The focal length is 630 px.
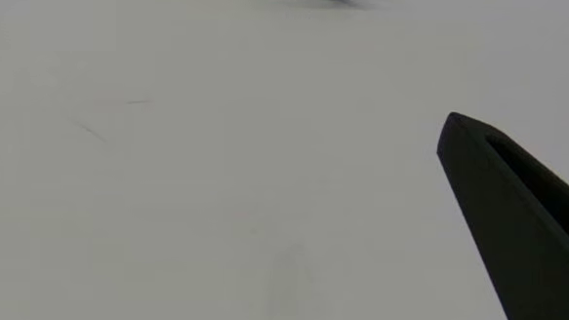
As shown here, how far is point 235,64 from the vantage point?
36.4cm

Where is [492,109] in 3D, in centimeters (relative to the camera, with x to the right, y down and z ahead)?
(10.8, -2.7, 36.3)

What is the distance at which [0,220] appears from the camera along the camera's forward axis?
0.815ft

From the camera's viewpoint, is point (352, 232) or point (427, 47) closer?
point (352, 232)

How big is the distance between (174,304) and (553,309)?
16.1 centimetres

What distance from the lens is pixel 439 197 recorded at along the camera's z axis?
0.987 feet

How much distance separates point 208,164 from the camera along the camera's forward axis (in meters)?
0.295

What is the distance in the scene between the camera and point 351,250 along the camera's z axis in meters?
0.268

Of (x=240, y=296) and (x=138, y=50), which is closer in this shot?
(x=240, y=296)

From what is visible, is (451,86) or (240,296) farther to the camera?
(451,86)

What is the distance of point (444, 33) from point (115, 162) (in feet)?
0.785

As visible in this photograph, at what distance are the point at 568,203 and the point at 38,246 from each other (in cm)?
19.9

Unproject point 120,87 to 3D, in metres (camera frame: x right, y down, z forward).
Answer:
(-0.089, -0.039, 0.332)

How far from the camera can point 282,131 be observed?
32.2 cm

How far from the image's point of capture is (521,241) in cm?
10.2

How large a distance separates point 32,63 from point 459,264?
0.240 meters

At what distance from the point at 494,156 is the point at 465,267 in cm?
16.8

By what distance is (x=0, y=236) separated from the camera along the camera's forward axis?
0.791 ft

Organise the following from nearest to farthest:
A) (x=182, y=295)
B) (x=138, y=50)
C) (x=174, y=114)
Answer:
(x=182, y=295) < (x=174, y=114) < (x=138, y=50)

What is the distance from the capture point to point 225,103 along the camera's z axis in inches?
13.09

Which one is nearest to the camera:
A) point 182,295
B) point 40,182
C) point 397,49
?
point 182,295

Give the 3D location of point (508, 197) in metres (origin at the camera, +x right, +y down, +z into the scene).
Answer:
(0.034, 0.006, 0.106)

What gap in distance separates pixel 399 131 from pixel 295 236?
9.9 centimetres
